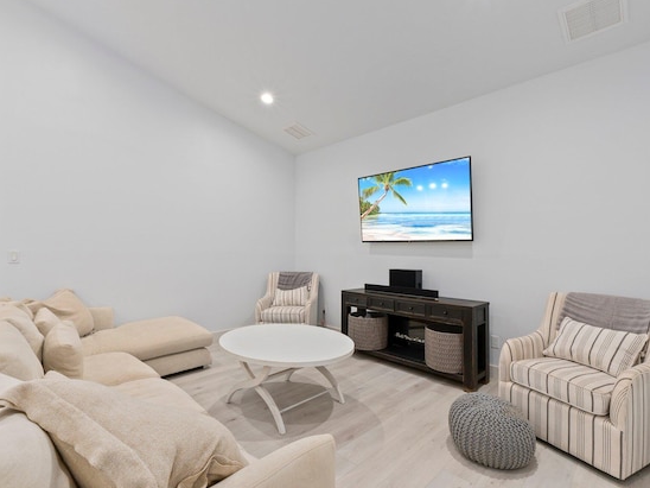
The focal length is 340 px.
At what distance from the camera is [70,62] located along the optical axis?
3.67 metres

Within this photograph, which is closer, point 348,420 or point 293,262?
point 348,420

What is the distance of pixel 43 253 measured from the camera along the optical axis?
11.4 feet

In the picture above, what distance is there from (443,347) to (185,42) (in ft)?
12.6

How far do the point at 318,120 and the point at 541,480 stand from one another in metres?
4.01

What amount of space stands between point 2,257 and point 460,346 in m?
4.25

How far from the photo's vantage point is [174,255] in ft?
14.1

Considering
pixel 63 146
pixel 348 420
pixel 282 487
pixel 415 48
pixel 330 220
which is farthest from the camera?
pixel 330 220

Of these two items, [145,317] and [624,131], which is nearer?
[624,131]

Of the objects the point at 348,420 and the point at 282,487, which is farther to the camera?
the point at 348,420

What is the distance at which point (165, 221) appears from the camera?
424 cm

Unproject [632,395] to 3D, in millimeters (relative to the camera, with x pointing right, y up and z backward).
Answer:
(1599, -789, -1688)

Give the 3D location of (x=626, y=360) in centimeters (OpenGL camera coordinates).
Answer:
(182, -70, -196)

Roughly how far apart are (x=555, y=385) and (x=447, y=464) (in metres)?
0.79

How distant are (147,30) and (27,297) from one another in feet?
9.31

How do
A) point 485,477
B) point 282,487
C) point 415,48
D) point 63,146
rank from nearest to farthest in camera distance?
point 282,487 < point 485,477 < point 415,48 < point 63,146

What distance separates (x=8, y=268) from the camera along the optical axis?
3.31m

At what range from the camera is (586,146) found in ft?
8.69

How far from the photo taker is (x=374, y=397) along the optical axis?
110 inches

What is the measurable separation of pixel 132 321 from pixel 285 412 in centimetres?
241

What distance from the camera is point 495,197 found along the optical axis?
3.18 meters

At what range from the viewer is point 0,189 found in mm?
3272

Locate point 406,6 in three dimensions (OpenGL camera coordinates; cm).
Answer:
(61, 176, -253)
